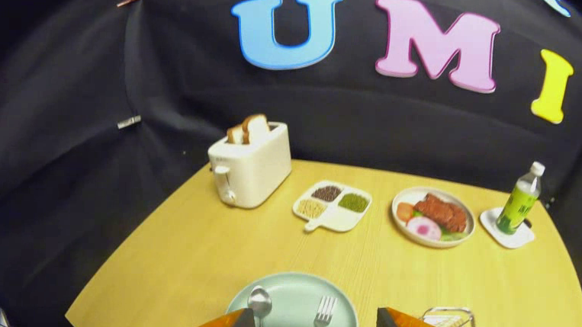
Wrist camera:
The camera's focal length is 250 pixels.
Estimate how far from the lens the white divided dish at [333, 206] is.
Somewhere near 56.0 centimetres.

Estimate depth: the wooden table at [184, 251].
47.0 centimetres.

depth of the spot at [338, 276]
About 38.2 centimetres from the camera.

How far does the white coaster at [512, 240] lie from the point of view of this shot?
That's 37.7 centimetres.

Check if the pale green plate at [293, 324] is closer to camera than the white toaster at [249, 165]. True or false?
true

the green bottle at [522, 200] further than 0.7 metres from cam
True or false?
false

